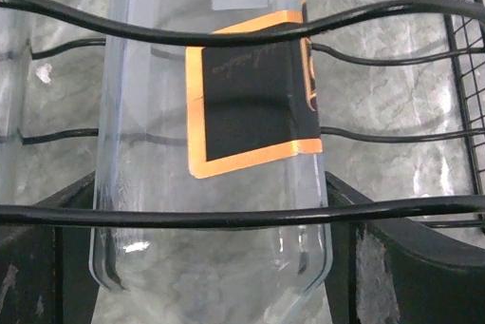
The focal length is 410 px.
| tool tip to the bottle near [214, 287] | 0.050 meters. |
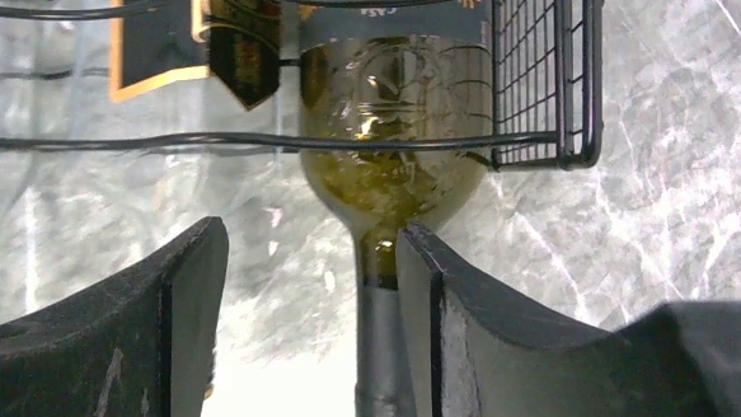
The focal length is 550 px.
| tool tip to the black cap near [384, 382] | 0.087 meters. |
